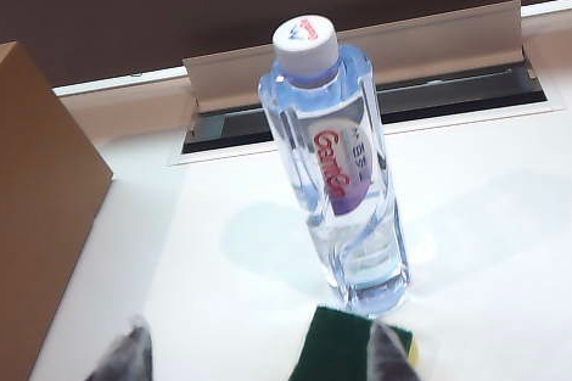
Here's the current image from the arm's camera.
Before grasping the sponge seen at column 327, row 377, what lateral and vertical alignment move is needed? Tell me briefly.
Move 1.4 centimeters right and 24.4 centimeters down.
After going 30 centimeters forward, am I still short of the sponge seen at column 327, row 377? Answer yes or no.
No
